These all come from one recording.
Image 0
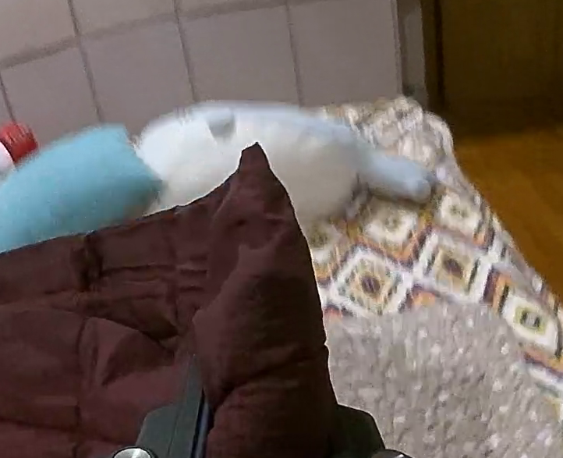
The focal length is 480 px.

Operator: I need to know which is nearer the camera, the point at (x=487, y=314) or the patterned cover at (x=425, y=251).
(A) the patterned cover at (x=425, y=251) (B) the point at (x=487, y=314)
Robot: (B)
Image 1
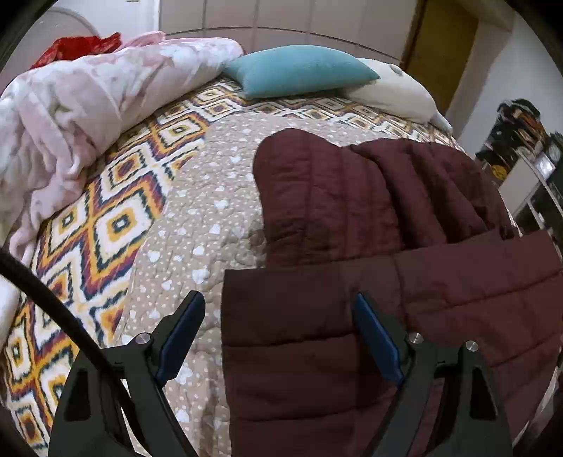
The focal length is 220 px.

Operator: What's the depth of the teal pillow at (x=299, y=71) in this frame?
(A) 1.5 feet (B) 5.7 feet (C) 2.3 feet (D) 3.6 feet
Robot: (A)
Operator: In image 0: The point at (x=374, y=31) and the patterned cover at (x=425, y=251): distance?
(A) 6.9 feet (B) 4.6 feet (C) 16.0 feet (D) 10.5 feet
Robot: (B)
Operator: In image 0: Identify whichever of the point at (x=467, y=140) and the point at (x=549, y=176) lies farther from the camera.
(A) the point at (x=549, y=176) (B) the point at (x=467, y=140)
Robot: (B)
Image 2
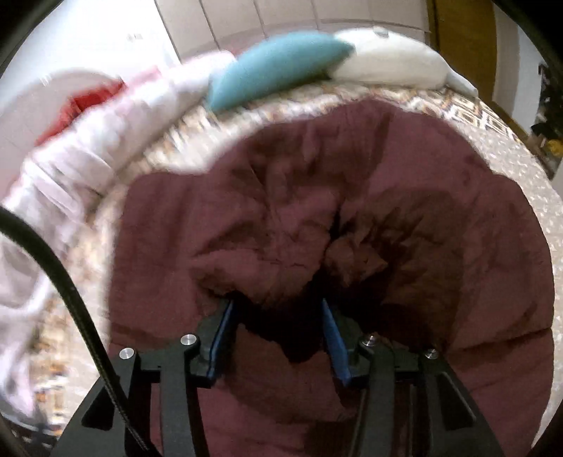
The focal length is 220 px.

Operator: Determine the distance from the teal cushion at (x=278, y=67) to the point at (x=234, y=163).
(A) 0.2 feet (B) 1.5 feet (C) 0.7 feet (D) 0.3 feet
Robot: (B)
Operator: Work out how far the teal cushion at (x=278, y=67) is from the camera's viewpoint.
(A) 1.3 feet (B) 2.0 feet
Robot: (A)
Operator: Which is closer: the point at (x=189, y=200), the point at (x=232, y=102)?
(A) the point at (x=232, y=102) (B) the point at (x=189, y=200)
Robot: (B)
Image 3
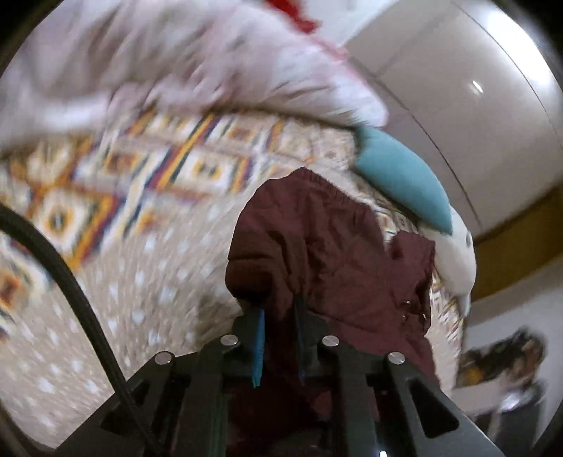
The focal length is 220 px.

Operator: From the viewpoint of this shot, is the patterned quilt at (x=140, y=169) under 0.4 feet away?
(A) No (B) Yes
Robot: (A)
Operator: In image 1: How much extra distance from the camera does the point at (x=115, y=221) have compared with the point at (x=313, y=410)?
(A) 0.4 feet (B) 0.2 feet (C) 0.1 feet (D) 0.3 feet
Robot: (A)
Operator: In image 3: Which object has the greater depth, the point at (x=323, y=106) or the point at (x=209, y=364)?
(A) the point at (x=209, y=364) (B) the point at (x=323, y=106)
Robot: (B)
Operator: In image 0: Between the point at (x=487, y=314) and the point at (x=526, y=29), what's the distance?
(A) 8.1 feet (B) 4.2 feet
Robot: (A)
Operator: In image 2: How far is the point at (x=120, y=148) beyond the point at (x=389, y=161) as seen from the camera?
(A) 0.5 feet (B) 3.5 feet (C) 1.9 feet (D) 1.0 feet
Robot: (D)
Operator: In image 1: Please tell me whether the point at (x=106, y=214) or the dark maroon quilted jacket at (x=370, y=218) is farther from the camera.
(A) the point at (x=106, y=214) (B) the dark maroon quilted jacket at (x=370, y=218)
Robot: (A)
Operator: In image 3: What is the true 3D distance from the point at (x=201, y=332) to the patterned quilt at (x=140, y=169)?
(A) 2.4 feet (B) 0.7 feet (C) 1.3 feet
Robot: (B)
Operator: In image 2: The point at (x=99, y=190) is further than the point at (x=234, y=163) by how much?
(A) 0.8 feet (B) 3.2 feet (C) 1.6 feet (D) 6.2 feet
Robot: (A)
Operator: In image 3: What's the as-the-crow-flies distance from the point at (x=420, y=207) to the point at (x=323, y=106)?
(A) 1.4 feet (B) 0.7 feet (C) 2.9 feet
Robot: (A)
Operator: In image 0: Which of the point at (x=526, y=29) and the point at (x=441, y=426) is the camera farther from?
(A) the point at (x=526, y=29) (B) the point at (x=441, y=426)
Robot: (A)
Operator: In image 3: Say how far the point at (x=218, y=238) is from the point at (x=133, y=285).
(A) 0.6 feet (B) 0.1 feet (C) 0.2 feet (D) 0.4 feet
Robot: (D)
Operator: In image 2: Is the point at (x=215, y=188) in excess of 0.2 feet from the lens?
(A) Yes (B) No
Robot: (A)
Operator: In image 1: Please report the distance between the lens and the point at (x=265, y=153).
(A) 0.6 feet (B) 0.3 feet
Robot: (A)
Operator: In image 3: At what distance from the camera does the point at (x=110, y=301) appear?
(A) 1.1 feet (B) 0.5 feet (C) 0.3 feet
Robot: (B)
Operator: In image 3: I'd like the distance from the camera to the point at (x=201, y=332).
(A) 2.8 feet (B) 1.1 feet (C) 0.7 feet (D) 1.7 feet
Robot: (C)
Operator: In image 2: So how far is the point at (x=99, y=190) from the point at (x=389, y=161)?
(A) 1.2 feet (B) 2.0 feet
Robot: (B)
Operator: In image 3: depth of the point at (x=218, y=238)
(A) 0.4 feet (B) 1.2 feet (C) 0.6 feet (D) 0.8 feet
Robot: (D)
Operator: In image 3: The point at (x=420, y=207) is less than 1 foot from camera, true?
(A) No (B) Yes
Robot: (A)
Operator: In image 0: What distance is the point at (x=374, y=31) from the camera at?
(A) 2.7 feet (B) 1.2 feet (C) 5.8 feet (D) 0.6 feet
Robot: (C)
